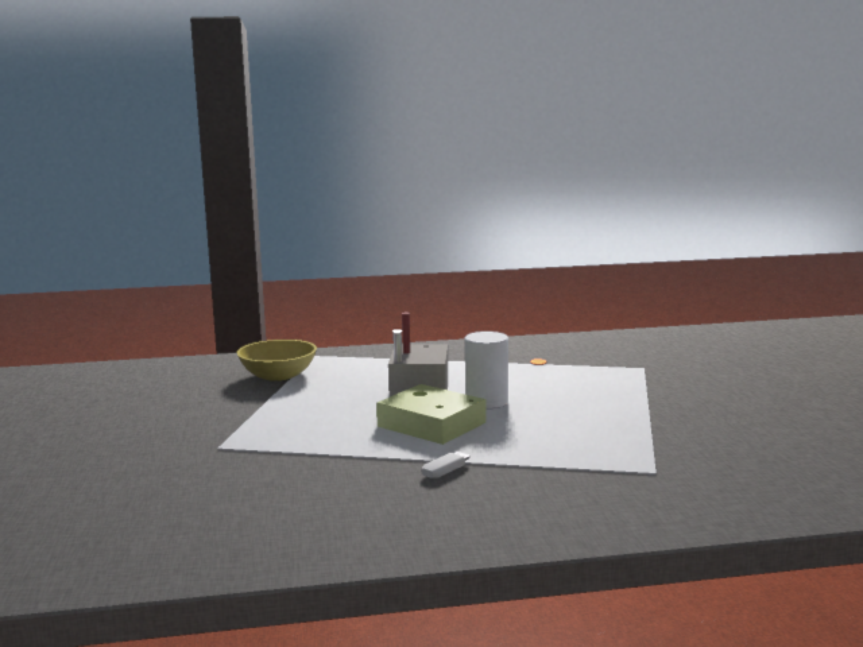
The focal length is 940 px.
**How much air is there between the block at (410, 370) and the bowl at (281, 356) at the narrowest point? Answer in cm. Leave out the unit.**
10

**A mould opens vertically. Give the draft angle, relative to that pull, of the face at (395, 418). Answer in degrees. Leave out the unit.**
0

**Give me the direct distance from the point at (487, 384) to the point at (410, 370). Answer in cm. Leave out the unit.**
8

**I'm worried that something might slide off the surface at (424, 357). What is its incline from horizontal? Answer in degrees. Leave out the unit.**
1

